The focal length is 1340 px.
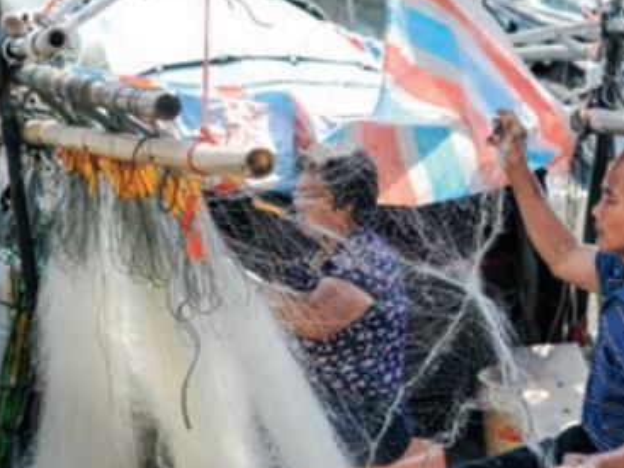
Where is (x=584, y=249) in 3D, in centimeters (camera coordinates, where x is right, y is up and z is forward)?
(81, -5, 398)

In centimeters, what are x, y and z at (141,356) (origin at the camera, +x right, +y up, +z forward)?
(-55, -39, 431)

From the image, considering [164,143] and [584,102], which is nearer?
[164,143]

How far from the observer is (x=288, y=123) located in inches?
212

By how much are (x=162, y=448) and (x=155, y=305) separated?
20.6 inches

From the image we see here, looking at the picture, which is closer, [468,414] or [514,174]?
[514,174]

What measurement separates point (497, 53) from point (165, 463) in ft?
5.93

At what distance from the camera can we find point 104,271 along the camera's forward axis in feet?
14.0

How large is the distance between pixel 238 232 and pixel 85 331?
0.67 metres

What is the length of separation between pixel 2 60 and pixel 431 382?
2.05 m

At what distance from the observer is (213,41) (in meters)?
6.21

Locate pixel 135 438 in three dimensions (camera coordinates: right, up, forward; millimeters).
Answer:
(-583, -673, 4417)

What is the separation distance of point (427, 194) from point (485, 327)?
2.09 ft

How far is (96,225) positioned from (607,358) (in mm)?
1678

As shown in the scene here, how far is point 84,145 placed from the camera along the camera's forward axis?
160 inches

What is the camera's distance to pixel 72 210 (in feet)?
14.2

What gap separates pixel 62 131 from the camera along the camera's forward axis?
4.22m

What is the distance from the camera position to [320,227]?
4.06m

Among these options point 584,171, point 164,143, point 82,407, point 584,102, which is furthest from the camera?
point 584,171

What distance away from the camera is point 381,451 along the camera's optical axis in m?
4.38

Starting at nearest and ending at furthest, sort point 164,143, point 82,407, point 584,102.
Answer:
1. point 164,143
2. point 82,407
3. point 584,102

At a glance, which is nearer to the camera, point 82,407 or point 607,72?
point 82,407

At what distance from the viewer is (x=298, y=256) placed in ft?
14.0
